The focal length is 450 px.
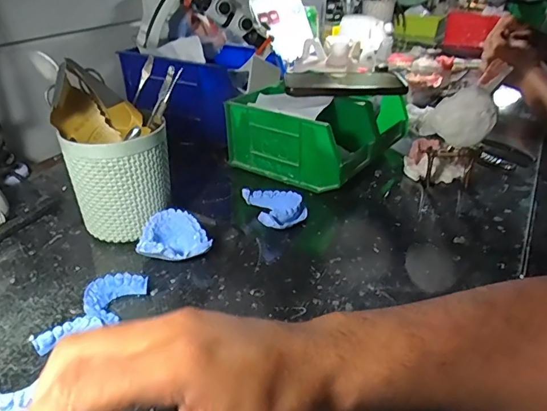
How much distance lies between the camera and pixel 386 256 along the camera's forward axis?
429 millimetres

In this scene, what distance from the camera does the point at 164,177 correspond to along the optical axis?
17.60 inches

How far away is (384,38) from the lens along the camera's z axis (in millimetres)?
1145

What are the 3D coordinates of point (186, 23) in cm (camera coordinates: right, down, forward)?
(-12.4, -25.7, 64.1)

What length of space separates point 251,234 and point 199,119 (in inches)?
9.84

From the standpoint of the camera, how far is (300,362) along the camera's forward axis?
0.707 feet

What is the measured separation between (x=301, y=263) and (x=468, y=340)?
19.3cm

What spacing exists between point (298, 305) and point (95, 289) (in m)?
0.169

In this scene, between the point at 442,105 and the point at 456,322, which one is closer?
the point at 456,322

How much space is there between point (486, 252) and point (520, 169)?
208 mm

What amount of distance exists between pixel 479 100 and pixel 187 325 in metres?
0.370

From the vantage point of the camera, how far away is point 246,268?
417 millimetres

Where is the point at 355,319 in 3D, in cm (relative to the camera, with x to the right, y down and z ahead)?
(4.6, 6.4, 25.4)

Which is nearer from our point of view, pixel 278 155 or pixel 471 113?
pixel 471 113

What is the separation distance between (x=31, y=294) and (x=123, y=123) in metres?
0.178

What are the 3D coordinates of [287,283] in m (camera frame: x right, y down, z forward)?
(0.013, 0.069, 0.399)

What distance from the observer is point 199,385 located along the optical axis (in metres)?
0.186

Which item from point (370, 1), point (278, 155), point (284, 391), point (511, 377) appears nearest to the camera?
point (284, 391)

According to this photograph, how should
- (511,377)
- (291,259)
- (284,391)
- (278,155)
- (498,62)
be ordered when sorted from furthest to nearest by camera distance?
(498,62) → (278,155) → (291,259) → (511,377) → (284,391)

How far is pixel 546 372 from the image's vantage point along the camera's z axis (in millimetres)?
251

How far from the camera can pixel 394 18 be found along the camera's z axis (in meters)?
1.390

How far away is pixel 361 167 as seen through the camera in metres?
0.553

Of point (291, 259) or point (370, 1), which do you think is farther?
point (370, 1)
